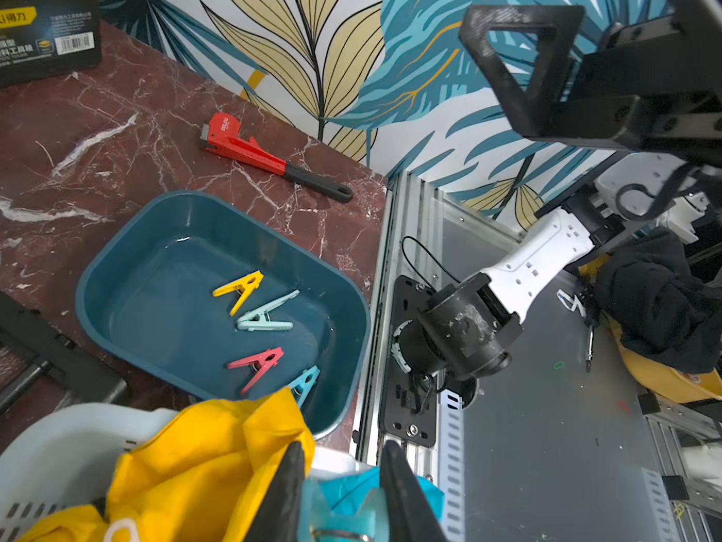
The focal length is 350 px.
From where this photo was taken, how far away is point [142, 299]? (in millimetres) -> Approximately 325 millimetres.
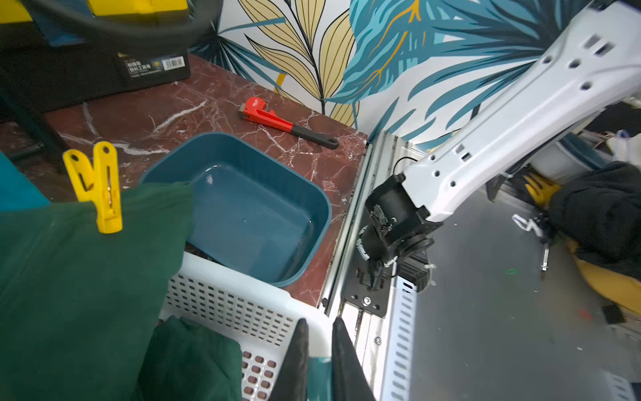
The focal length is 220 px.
From where this photo was taken, how far away is the yellow clothespin at [98, 187]? (in millimetres) -> Approximately 143 millimetres.
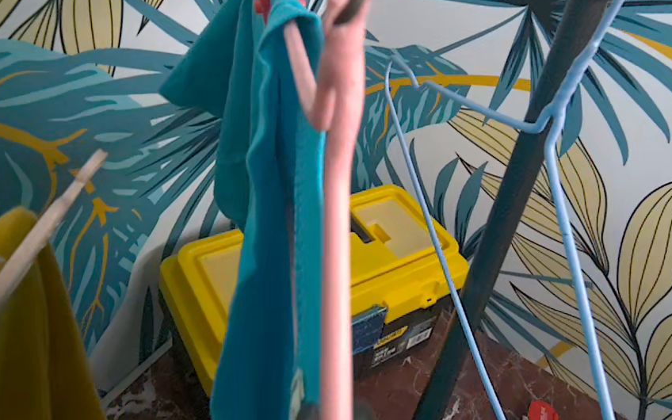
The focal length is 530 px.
From where this photo was taken, how far away is point [574, 134]? (in millimetres) -> Approximately 671 millimetres.
